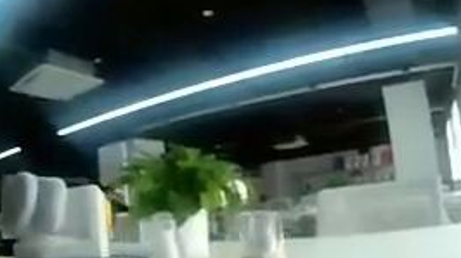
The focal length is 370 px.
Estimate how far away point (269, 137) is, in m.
5.514
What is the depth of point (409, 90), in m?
4.981
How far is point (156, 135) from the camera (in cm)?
546.2
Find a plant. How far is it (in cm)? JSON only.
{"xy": [179, 182], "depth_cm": 94.5}
